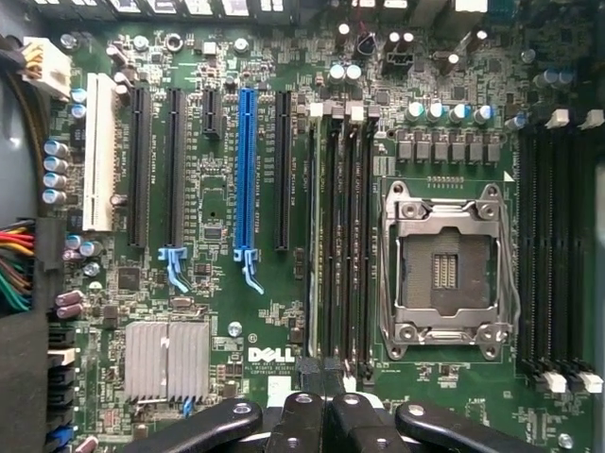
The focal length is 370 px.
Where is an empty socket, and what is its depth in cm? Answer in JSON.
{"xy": [442, 268], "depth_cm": 21.7}
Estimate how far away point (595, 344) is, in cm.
21.6
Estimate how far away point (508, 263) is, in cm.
21.3
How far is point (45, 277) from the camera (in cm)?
19.6
